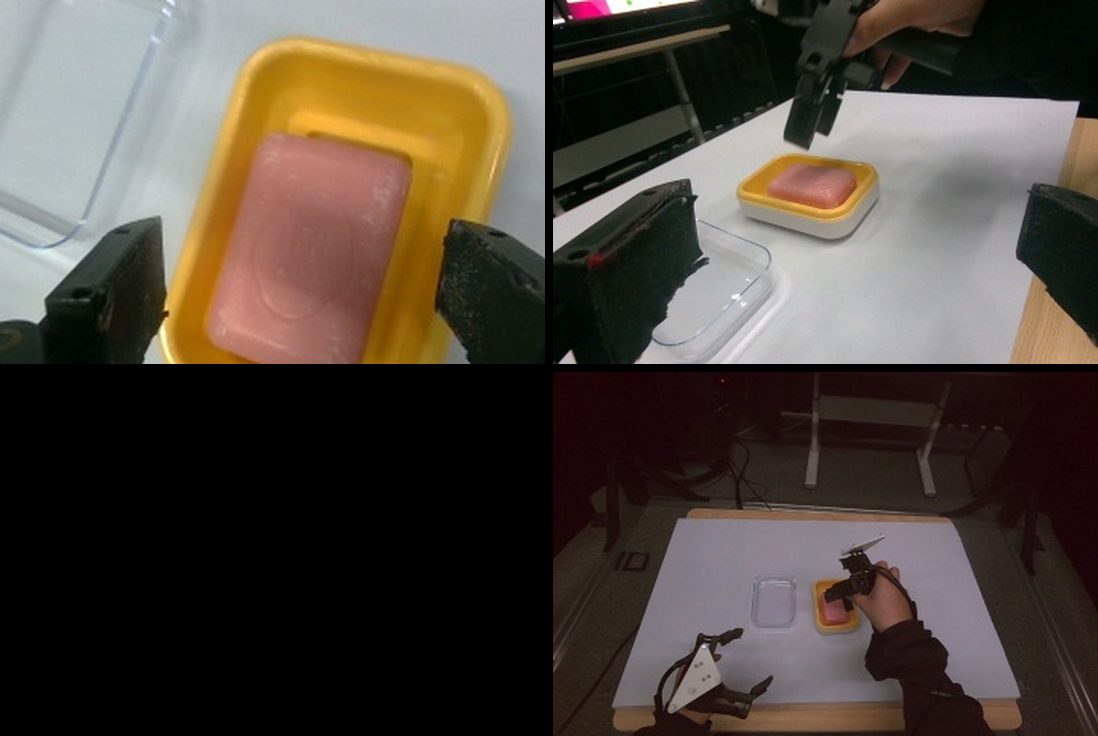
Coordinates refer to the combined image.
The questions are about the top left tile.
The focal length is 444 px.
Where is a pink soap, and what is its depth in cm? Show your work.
Location: (312, 255)
Opposite edges: (232, 234), (385, 277)
Size in the image = √((385 - 232)² + (277 - 234)²) = 159 px
Actual size ≈ 5.1 cm
Distance = focal length · actual size / size in the image = 444 · 5.1 / 159 = 14.2 cm
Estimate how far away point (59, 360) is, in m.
0.071
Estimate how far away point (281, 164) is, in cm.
14.6
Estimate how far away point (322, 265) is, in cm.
14.0
